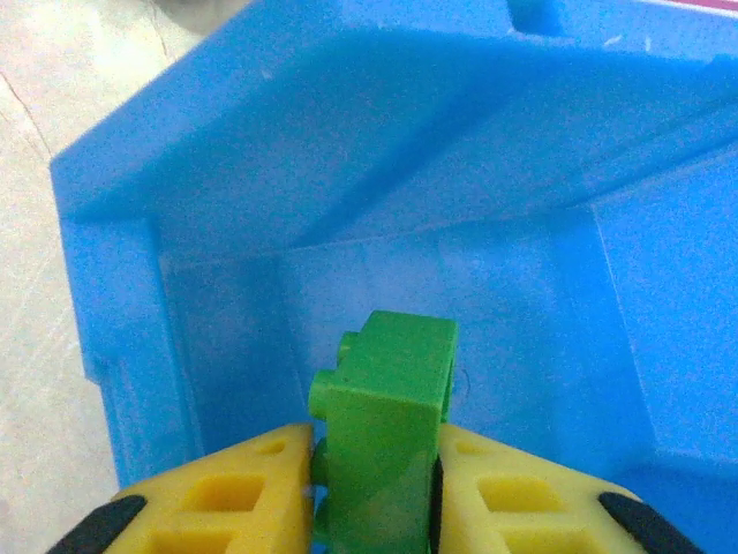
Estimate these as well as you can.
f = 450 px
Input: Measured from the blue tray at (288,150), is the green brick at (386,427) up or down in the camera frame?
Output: Down
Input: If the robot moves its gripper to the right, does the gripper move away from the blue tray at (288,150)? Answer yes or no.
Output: Yes
